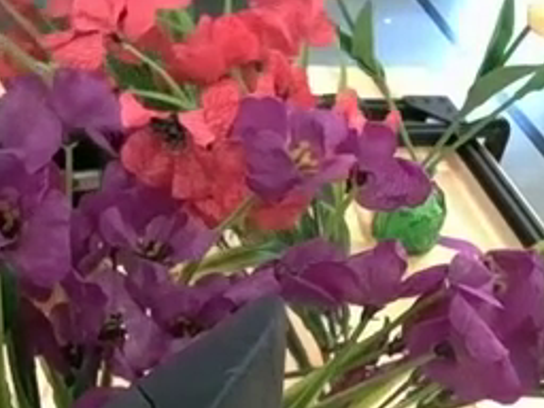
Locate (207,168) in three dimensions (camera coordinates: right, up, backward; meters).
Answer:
(-0.015, 0.009, -0.174)

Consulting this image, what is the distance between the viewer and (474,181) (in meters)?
0.74

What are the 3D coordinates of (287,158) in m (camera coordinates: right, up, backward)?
(0.004, 0.011, -0.168)

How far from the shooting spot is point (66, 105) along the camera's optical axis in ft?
0.46

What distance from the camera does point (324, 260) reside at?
174mm

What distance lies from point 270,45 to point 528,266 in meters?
0.09

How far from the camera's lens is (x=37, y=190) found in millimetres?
125

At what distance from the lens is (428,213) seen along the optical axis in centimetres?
62.7

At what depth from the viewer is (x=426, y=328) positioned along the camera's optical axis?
160 millimetres

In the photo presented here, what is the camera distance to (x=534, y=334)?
0.520 ft

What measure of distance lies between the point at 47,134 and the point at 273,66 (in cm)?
7.6

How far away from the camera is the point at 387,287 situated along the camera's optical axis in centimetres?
16.4

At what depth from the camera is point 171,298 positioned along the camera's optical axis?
176 mm

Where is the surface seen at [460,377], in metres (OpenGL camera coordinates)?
(0.043, -0.039, -0.152)
